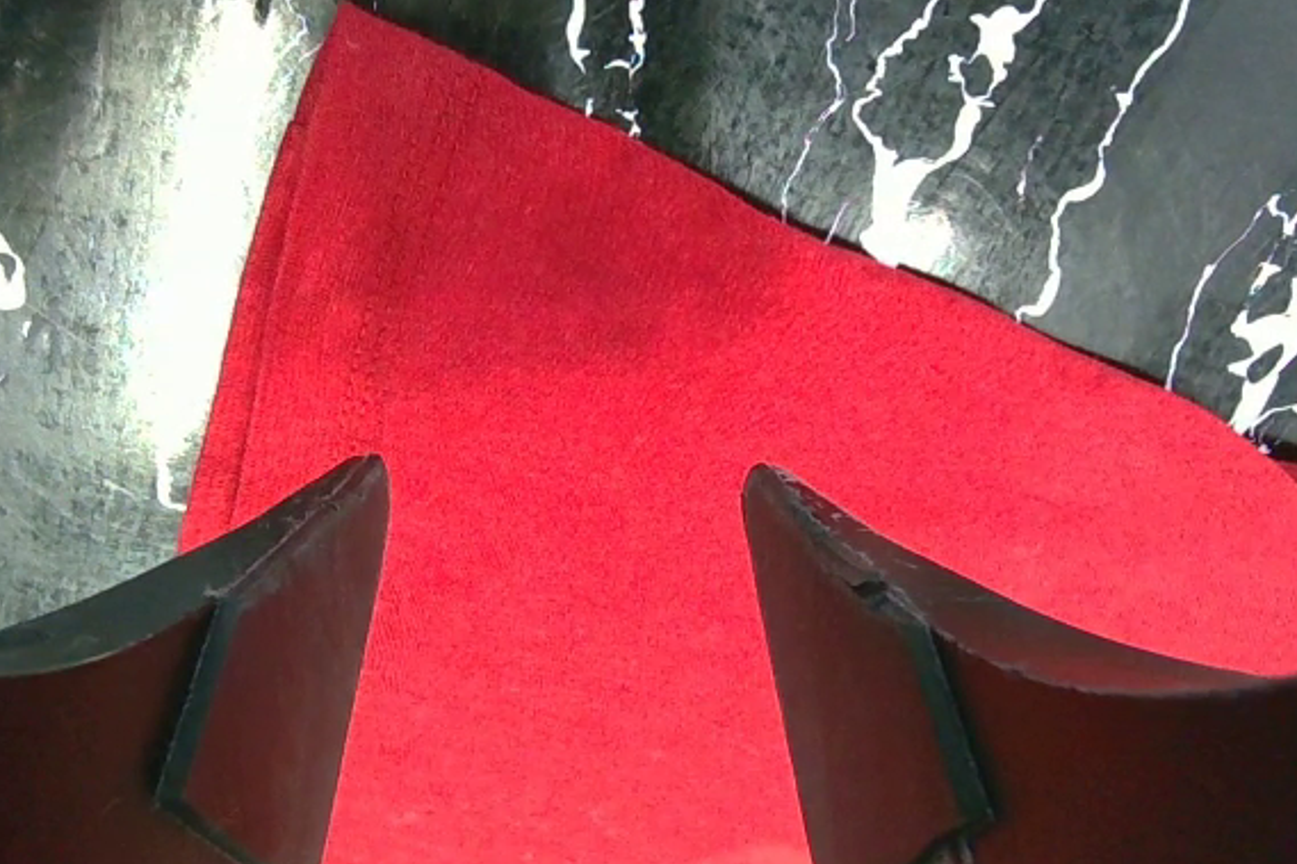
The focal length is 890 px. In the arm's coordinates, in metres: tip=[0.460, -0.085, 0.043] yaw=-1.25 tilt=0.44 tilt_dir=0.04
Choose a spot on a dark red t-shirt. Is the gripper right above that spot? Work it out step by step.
Dark red t-shirt: at (598, 406)
Where the gripper would land: (549, 403)
Error right in the image ≈ 0.009 m
Error up in the image ≈ -0.001 m
Image right, in the arm's axes = (cos(yaw), sin(yaw)) = (cos(-1.25), sin(-1.25)) = (0.315, -0.949)
Image up, in the arm's axes = (-sin(yaw), cos(yaw)) = (0.949, 0.315)
Move = error right × image right + error up × image up = 0.009 × (0.315, -0.949) + (-0.001) × (0.949, 0.315) = (0.002, -0.009) m
Target = tip + move = (0.460, -0.085) + (0.002, -0.009) = (0.462, -0.094) m
Length of the move = √(0.002² + (-0.009)²) = 0.009 m
Lined up (within 0.02 m)? 0.009 < 0.02, so yes
